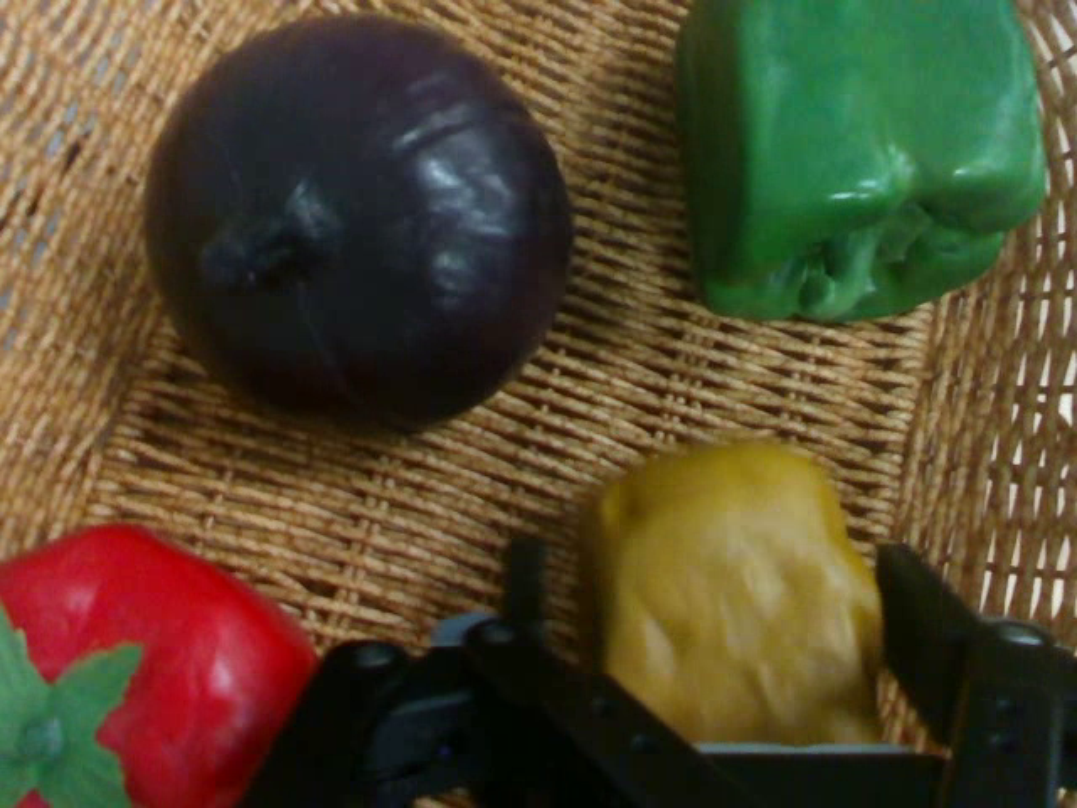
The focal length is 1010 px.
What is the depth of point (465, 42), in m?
0.26
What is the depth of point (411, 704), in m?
0.13
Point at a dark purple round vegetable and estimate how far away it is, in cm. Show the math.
Position in the image: (360, 214)
Endpoints: (148, 180), (569, 255)
Size in pixels = sqrt((569 - 148)^2 + (255 - 180)^2) = 428 px
Real size: about 7.6 cm
Depth = focal length * real size / size in pixels = 1010 * 7.6 / 428 = 17.9 cm
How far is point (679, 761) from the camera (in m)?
0.10
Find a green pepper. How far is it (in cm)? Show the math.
Position in the image: (862, 138)
Endpoints: (685, 160), (1044, 160)
Size in pixels = 1044 - 685 = 359 px
Real size: about 7.1 cm
Depth = focal length * real size / size in pixels = 1010 * 7.1 / 359 = 20.0 cm
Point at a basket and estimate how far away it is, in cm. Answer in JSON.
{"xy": [936, 411], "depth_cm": 23.9}
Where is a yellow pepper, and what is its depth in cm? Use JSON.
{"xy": [731, 605], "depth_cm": 16.7}
